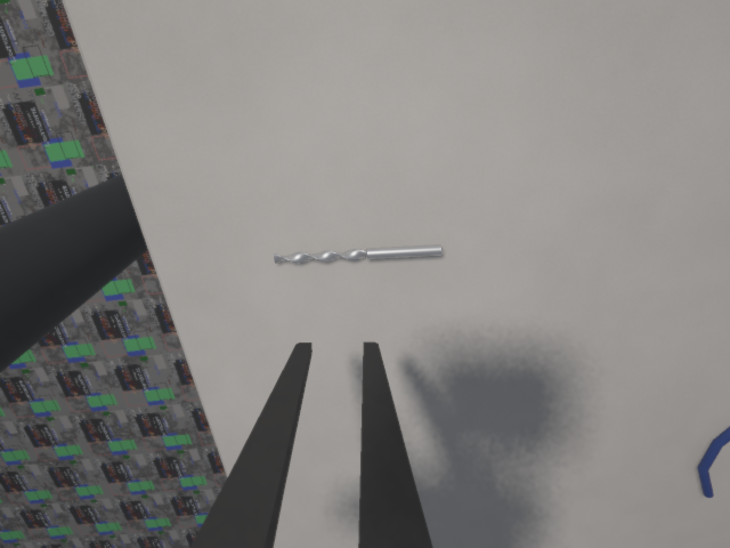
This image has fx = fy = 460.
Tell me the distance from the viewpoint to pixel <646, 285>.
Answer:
About 18.5 centimetres.
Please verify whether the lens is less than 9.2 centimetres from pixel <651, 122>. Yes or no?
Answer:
no
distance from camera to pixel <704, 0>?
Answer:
About 14.4 centimetres from the camera.
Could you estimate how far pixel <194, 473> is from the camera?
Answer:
Looks like 130.6 centimetres.
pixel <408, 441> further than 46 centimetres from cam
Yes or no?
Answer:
no
